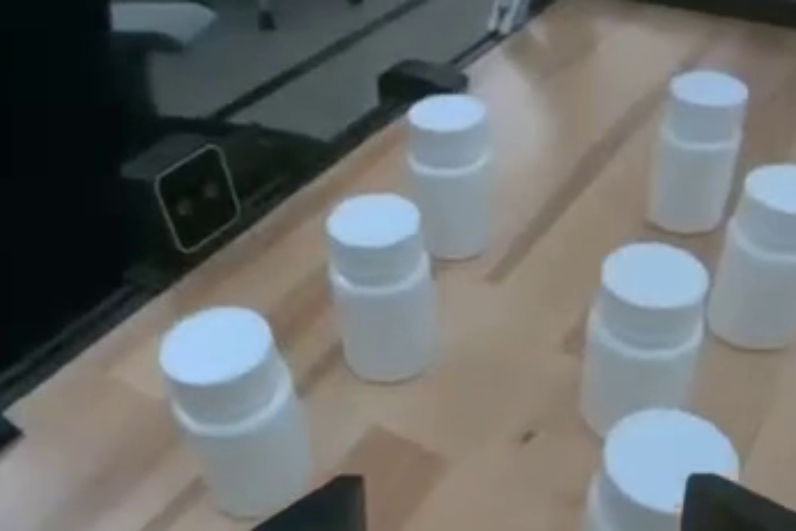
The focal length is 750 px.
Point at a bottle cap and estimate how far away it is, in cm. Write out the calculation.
Location: (449, 116)
Endpoints: (410, 131), (488, 131)
Size in the image = 488 - 410 = 78 px
Physical size: about 3.5 cm
Depth = focal length * physical size / size in the image = 750 * 3.5 / 78 = 33.7 cm
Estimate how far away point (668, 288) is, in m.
0.247
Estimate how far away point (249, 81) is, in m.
2.438
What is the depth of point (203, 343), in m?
0.235
